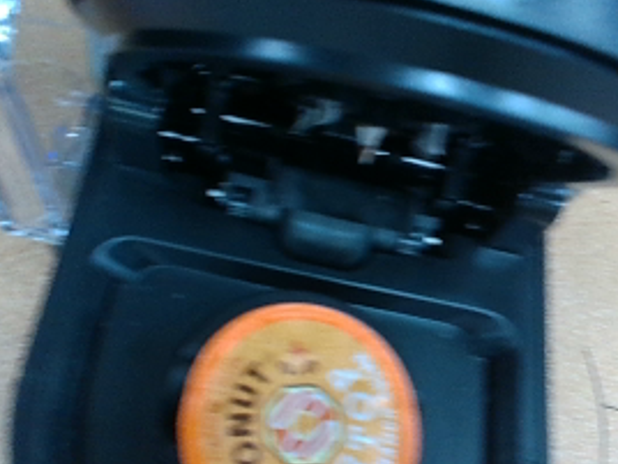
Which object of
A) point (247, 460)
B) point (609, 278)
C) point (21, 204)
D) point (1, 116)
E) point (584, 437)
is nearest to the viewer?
point (247, 460)

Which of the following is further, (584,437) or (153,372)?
(584,437)

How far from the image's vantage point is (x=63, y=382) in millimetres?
152

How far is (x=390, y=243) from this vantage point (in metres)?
0.174

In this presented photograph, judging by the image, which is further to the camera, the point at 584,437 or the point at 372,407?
the point at 584,437

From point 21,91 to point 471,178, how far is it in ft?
0.453

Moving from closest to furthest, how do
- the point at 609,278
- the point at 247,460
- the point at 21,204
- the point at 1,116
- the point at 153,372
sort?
the point at 247,460 < the point at 153,372 < the point at 1,116 < the point at 21,204 < the point at 609,278

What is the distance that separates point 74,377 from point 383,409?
67 mm

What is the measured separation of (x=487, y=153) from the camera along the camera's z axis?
6.02 inches

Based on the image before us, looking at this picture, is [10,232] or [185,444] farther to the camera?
[10,232]

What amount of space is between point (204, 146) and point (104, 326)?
0.047 metres

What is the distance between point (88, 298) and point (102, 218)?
1.9 cm

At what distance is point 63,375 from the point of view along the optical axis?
0.501 ft

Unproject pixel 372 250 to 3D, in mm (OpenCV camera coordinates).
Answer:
(16, 5, 175)

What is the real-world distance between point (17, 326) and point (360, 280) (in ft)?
1.018

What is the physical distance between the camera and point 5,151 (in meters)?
0.231

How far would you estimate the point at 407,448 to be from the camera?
0.149 m

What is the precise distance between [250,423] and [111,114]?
0.074m

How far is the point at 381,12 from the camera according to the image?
0.080 m

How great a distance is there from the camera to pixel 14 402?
0.478ft

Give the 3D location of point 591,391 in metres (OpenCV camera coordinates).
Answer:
(0.187, 0.105, 0.463)

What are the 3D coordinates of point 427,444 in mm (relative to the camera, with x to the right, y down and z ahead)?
(28, 50, 165)

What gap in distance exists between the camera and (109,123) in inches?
6.35
